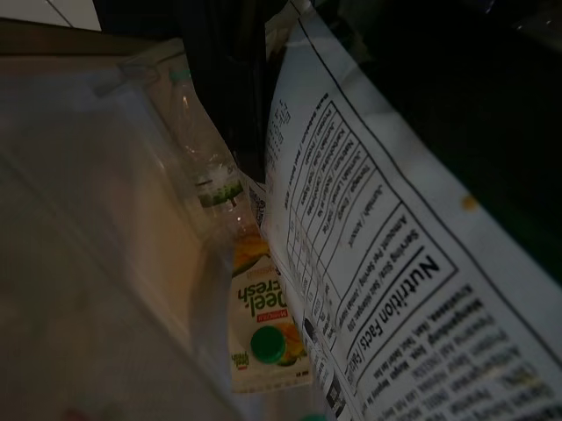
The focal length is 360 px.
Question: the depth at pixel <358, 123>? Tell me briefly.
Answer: 0.061 m or so.

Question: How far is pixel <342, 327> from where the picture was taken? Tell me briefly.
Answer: About 0.079 m from the camera.

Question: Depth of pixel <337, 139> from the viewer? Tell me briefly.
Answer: The depth is 0.063 m.

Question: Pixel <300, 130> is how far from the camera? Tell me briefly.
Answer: It's roughly 0.070 m from the lens.

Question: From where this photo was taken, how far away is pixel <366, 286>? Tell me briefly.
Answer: Its depth is about 0.069 m.

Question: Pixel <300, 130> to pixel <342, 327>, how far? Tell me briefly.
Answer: The distance is about 0.044 m.

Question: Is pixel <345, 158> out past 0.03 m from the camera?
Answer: yes

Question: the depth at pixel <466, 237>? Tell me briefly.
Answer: Somewhere near 0.063 m.

